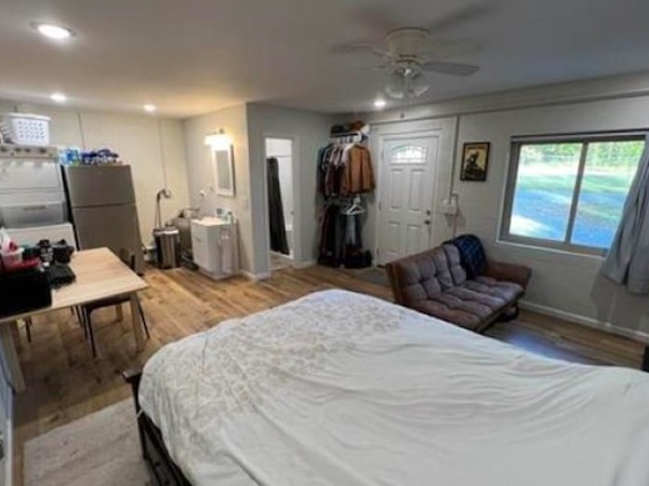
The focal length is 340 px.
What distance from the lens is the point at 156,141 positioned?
220 inches

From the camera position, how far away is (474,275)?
12.4 ft

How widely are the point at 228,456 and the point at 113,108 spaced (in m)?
5.12

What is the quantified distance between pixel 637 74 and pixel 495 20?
1923 millimetres

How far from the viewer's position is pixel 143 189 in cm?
554

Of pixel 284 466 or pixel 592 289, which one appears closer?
pixel 284 466

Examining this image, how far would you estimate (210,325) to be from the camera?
136 inches

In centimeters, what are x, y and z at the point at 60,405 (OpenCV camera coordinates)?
(-177, 109, 229)

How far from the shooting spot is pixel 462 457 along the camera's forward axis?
1040 mm

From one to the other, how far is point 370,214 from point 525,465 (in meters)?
4.55

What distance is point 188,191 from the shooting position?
238 inches

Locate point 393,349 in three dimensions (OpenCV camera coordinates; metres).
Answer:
(0.34, 0.53, 1.70)

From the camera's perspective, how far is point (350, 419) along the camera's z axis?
4.05 feet

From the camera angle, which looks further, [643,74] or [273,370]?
[643,74]

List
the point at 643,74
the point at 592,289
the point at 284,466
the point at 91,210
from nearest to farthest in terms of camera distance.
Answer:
1. the point at 284,466
2. the point at 643,74
3. the point at 592,289
4. the point at 91,210

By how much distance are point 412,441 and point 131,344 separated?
2791 mm

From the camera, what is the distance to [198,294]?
4.27m

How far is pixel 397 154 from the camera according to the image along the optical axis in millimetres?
4895

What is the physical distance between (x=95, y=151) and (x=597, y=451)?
5.57 metres

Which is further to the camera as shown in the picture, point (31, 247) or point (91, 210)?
point (91, 210)

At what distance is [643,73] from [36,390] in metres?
5.30

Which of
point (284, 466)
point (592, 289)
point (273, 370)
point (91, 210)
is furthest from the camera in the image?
point (91, 210)

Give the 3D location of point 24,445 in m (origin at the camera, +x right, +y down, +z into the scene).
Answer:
(-1.72, 1.16, 1.96)
